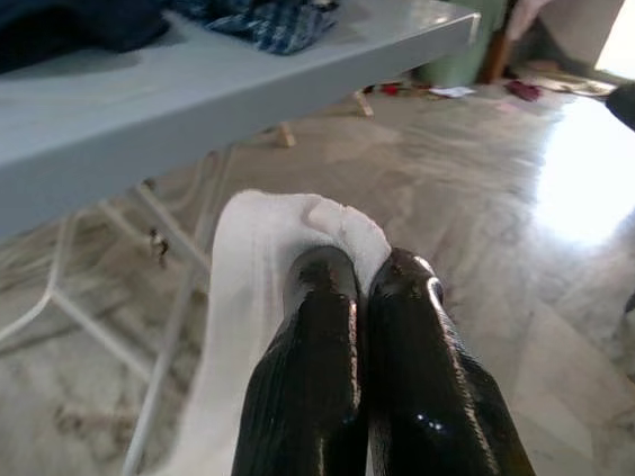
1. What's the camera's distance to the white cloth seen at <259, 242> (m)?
About 0.111 meters.
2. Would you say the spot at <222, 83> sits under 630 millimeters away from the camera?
Yes.
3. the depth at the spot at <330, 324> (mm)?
About 66 millimeters.
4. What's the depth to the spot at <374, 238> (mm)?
About 89 millimeters.
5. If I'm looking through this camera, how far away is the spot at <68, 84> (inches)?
About 12.9 inches.
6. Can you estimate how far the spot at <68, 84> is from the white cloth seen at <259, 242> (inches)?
About 11.5 inches.
